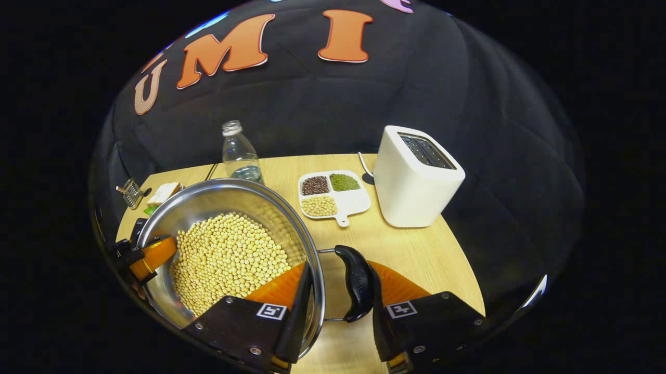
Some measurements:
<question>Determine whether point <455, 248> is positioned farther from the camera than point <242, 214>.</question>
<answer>yes</answer>
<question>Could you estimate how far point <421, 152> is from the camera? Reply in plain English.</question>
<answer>In this image, the depth of point <421, 152> is roughly 28.0 centimeters.</answer>
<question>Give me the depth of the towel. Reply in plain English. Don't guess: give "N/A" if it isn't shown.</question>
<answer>N/A</answer>
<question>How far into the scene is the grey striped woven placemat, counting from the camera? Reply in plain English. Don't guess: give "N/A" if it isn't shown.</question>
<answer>N/A</answer>
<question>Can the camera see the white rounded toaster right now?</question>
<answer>yes</answer>
